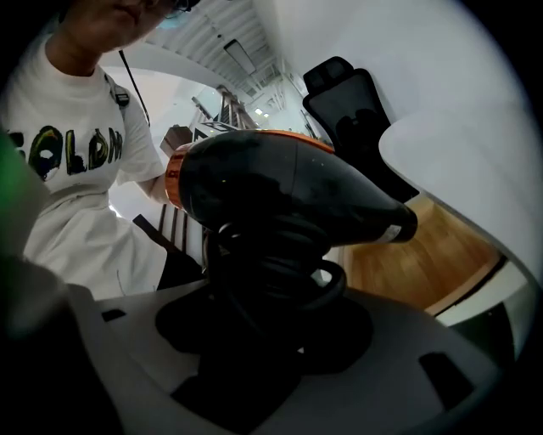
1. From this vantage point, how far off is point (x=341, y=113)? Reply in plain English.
It's about 688 millimeters away.
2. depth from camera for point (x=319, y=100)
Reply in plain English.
Its depth is about 702 millimeters.
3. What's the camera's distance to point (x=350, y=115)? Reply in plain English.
About 666 millimeters from the camera.
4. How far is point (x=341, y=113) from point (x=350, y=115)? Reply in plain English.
66 millimeters
